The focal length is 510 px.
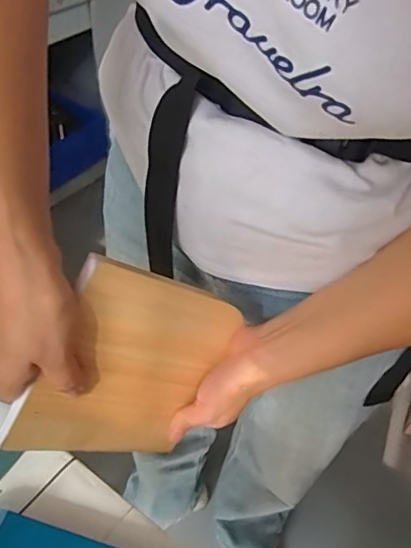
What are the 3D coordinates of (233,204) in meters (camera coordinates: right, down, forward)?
(0.018, -0.042, 0.329)

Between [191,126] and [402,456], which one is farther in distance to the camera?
[402,456]

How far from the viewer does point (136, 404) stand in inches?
15.01

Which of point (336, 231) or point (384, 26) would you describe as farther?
point (336, 231)

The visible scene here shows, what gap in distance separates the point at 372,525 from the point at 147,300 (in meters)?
0.949

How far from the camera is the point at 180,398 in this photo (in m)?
0.408

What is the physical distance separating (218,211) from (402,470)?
1008 mm

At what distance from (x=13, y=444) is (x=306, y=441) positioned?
31.2 cm

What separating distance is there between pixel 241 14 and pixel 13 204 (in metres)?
0.144

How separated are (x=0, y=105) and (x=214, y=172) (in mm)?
124

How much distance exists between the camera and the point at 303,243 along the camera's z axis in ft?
1.087

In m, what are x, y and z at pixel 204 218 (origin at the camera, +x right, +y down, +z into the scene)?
(0.000, -0.035, 0.344)

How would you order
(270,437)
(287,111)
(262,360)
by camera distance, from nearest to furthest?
(287,111), (262,360), (270,437)

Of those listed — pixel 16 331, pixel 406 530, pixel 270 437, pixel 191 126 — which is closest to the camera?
pixel 16 331

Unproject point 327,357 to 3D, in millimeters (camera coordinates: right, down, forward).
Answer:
(81, 56, 338)

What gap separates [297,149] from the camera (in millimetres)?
301

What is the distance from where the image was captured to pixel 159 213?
375 millimetres

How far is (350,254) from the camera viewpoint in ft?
1.085

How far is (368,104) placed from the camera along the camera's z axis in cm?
19.2

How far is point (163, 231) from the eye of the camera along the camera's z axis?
14.96 inches

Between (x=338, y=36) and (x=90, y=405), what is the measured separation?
278mm

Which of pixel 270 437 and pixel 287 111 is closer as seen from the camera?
pixel 287 111

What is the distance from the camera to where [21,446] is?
0.336 meters
